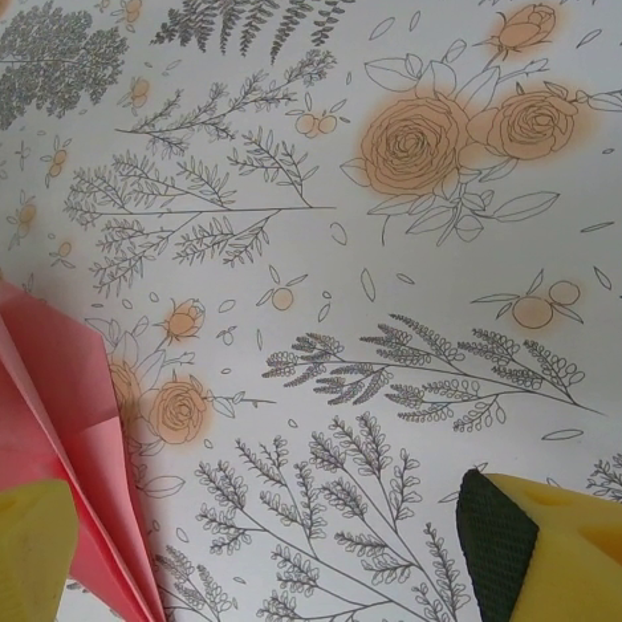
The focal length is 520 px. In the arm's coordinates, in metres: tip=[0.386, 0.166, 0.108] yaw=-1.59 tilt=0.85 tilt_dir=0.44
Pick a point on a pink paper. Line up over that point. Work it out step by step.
Pink paper: pixel (13, 360)
Going straight down, the gripper lands at: (394, 481)
Error right in the image: about -0.168 m
Error up in the image: about 0.055 m
Image right, in the arm's axes = (cos(yaw), sin(yaw)) = (cos(-1.59), sin(-1.59)) = (-0.019, -1.000)
Image up, in the arm's axes = (-sin(yaw), cos(yaw)) = (1.000, -0.019)
Move = error right * image right + error up * image up = -0.168 * (-0.019, -1.000) + 0.055 * (1.000, -0.019) = (0.058, 0.167) m
Goal = tip + move = (0.386, 0.166) + (0.058, 0.167) = (0.444, 0.333) m
Distance to move = sqrt(0.058^2 + 0.167^2) = 0.177 m
Lined up before moving (within 0.02 m)? 0.177 >= 0.02, so no
